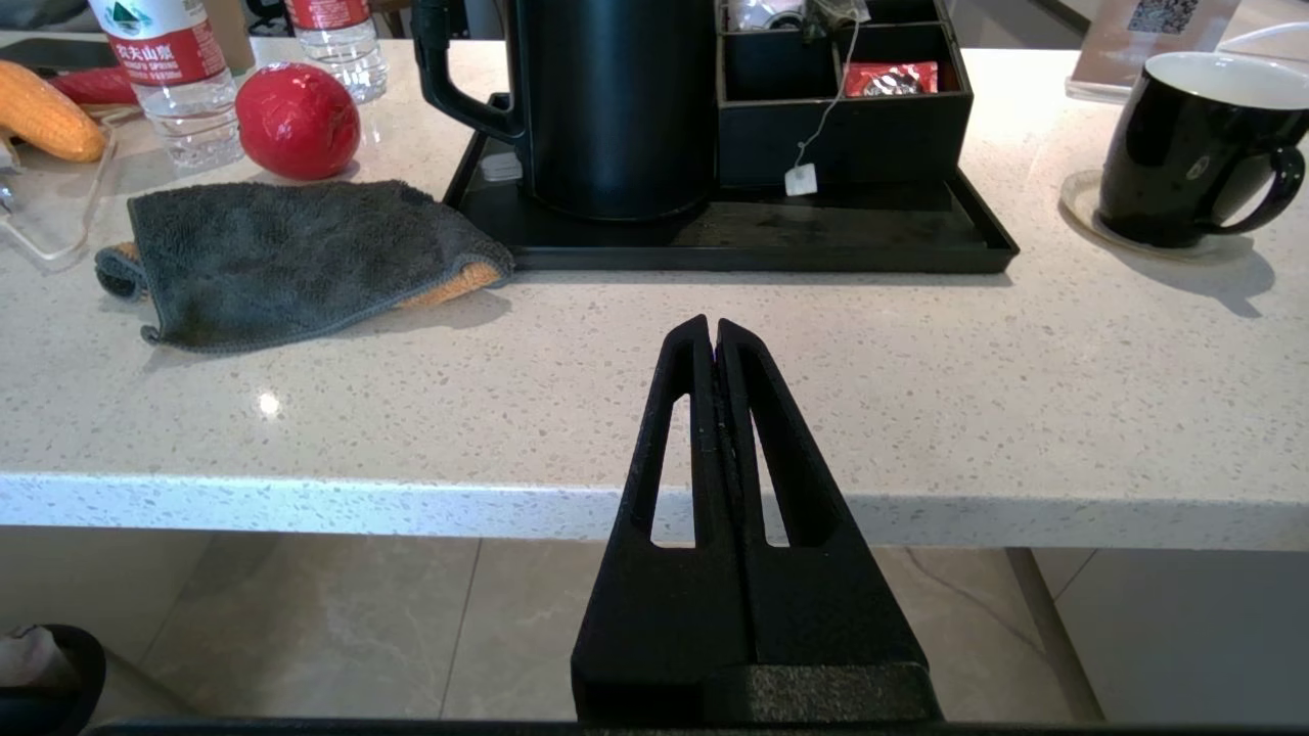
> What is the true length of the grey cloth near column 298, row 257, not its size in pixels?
23.5 centimeters.
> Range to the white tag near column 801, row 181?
45.4 centimeters.
